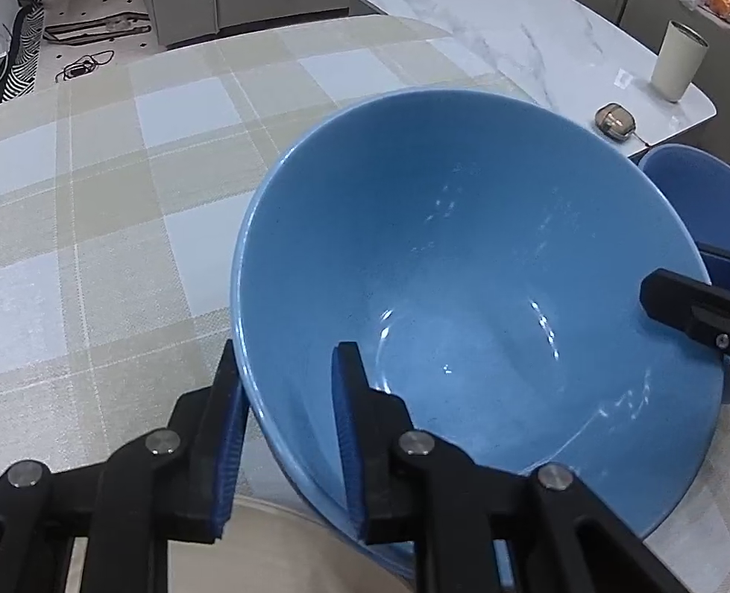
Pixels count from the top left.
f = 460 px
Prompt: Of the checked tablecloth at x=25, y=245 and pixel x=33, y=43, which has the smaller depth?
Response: the checked tablecloth at x=25, y=245

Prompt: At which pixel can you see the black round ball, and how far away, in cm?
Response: No black round ball in view, so I can't say.

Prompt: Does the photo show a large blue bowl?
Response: yes

